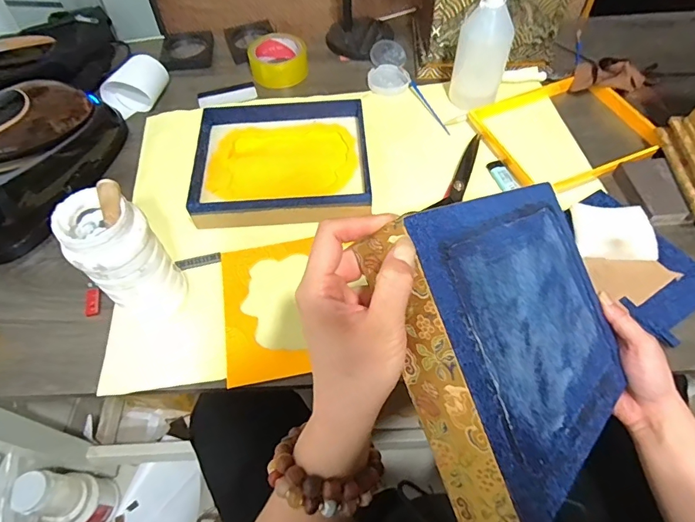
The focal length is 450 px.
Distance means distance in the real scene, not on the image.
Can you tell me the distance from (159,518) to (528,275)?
3.541 ft

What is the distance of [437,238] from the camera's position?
281mm

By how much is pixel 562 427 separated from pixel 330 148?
489mm

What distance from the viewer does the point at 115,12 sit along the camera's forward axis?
0.808m

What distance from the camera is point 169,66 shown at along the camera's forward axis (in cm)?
77.1

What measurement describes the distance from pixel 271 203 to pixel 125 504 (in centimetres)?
91.4

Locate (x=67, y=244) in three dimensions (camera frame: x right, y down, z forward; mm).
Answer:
(-251, -15, 399)

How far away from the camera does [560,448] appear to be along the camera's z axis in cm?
30.9

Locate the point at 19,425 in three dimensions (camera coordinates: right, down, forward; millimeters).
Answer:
(-588, 295, 797)

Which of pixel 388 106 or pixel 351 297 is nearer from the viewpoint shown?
pixel 351 297

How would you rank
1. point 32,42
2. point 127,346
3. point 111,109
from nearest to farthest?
point 127,346, point 32,42, point 111,109

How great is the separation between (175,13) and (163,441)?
96.6cm

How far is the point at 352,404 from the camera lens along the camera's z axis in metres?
0.253

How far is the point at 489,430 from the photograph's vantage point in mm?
262

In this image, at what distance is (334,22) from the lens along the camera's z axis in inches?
33.66

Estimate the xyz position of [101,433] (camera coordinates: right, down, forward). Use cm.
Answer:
(-59.8, 41.8, 108.2)

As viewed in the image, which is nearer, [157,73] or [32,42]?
[32,42]

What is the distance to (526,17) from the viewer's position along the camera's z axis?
0.694m

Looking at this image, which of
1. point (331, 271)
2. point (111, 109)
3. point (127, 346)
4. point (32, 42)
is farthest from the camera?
point (111, 109)

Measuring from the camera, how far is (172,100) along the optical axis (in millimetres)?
742

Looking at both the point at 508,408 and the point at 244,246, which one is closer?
the point at 508,408

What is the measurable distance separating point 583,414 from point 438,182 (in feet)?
1.291

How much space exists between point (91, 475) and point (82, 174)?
0.733 meters
